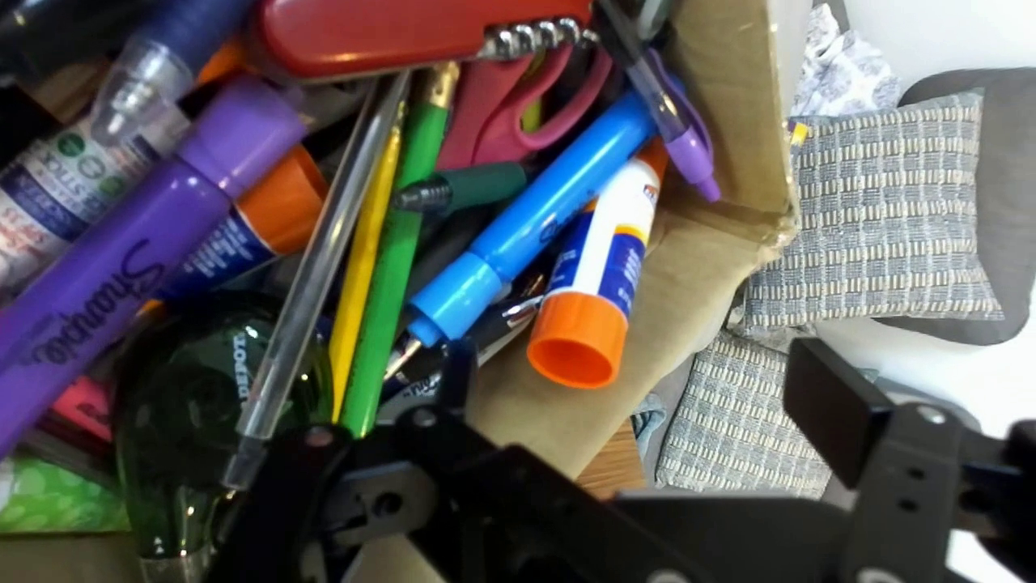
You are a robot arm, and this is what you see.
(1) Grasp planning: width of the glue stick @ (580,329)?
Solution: 2.4 cm
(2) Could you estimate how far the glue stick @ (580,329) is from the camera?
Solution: 15.9 cm
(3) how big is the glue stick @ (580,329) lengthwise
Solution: 7.3 cm
